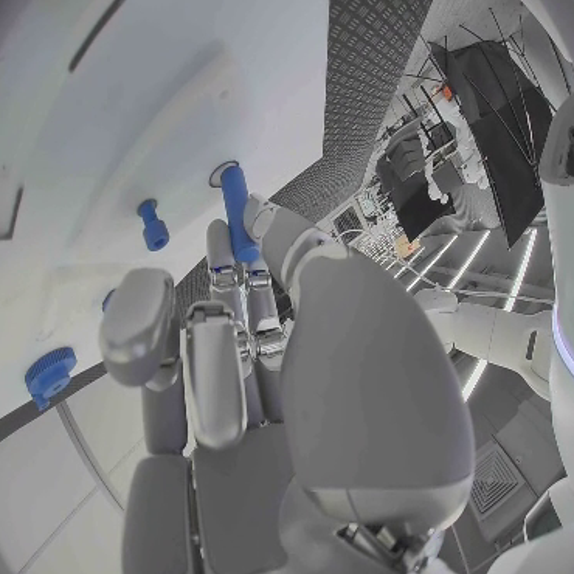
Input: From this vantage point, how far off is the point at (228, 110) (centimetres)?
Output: Approximately 8.4 cm
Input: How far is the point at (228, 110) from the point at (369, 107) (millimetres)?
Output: Approximately 154 mm
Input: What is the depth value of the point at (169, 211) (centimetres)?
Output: Approximately 11.3 cm
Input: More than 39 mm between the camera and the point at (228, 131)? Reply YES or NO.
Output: YES
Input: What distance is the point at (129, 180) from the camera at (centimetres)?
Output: Approximately 7.3 cm
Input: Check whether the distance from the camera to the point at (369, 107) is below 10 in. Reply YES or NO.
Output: YES
